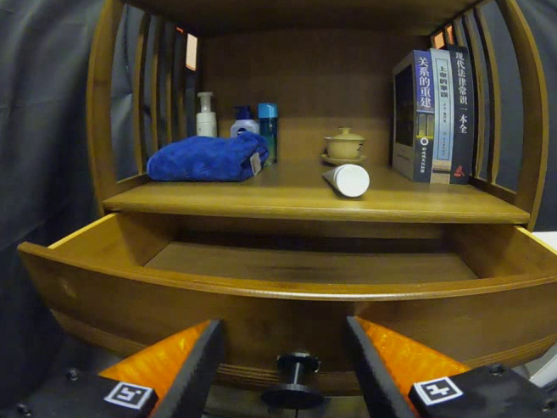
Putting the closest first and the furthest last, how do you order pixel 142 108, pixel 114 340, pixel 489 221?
pixel 114 340
pixel 489 221
pixel 142 108

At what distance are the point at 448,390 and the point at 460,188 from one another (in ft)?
1.305

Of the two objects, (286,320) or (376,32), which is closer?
(286,320)

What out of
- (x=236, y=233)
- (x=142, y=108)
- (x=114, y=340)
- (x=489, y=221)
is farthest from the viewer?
(x=236, y=233)

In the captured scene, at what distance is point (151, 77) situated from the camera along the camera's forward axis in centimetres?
41.0

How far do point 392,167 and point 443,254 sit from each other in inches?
8.83

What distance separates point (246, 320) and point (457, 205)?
28.8 cm

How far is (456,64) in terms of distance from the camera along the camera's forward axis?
31.5cm

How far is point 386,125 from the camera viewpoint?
55.4cm

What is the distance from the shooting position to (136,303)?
16.0 cm

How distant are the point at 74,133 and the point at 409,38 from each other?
3.245ft

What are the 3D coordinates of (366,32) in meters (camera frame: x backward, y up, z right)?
(-0.485, 0.461, 0.195)

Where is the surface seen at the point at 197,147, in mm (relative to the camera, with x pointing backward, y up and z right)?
(-417, 111, -129)

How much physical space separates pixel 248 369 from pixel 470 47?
581 millimetres

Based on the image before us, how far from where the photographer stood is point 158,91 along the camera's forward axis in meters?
0.432

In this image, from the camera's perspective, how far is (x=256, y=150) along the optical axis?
1.545ft

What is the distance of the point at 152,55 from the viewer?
0.400 m

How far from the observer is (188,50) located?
51.5 centimetres

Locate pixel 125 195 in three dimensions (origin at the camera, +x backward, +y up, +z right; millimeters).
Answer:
(-351, 23, -217)

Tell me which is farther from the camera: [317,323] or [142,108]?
[142,108]

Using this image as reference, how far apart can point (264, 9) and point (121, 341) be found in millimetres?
627

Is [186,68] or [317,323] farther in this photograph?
[186,68]

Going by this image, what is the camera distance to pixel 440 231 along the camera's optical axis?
0.459 meters
